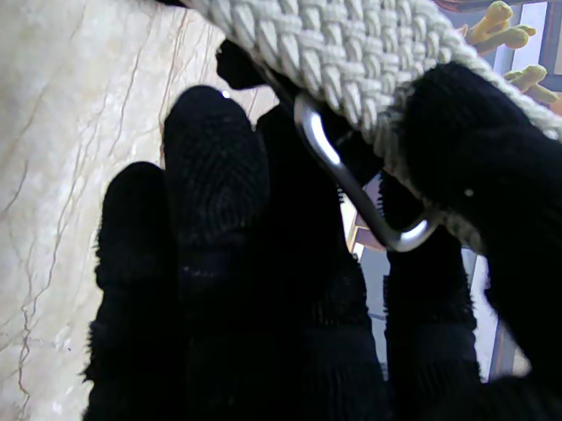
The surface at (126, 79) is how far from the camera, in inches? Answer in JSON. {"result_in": 10.9}
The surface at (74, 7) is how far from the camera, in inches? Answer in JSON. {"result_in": 9.1}
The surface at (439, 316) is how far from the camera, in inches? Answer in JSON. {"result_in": 4.6}
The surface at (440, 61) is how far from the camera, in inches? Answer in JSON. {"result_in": 3.6}
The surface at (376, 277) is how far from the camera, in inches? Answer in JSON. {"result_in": 15.1}
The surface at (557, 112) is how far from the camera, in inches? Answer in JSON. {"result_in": 15.0}
